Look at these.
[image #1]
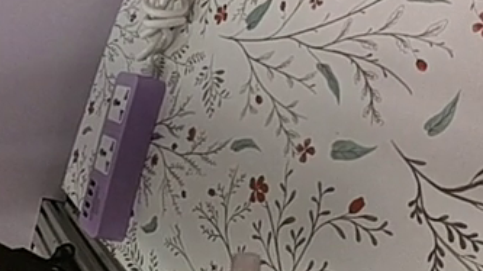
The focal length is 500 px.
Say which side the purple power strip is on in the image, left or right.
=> left
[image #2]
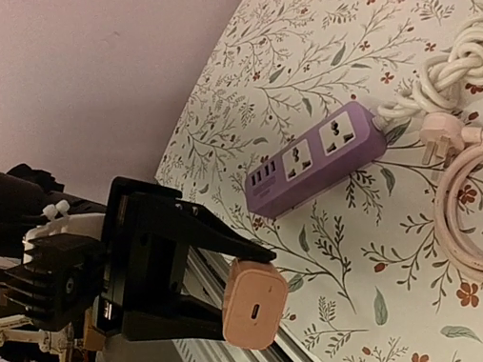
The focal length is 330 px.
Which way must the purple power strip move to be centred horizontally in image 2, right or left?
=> left
